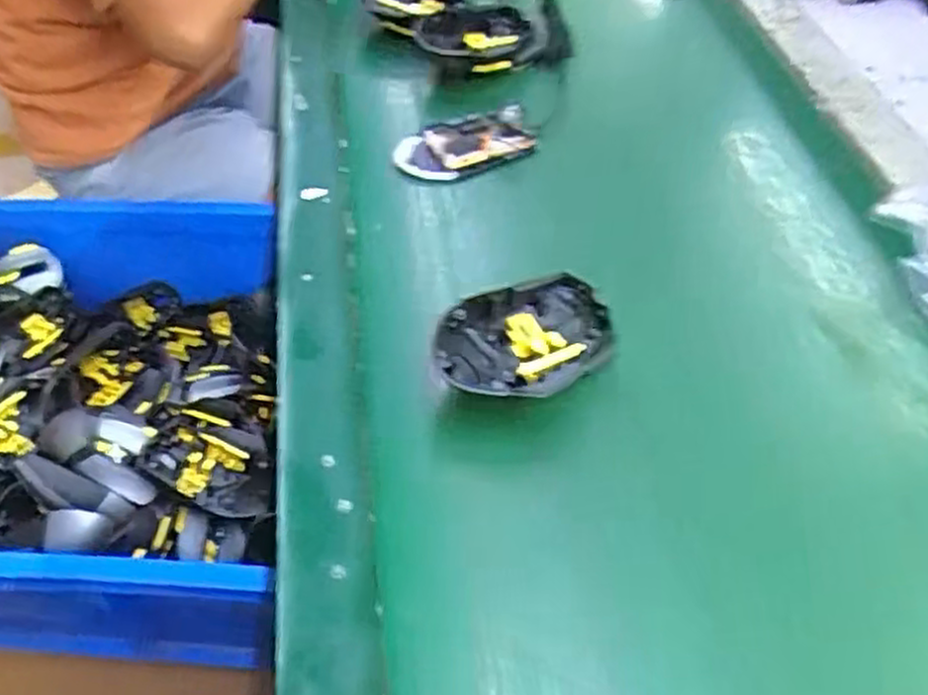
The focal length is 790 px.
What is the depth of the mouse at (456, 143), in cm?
62.6
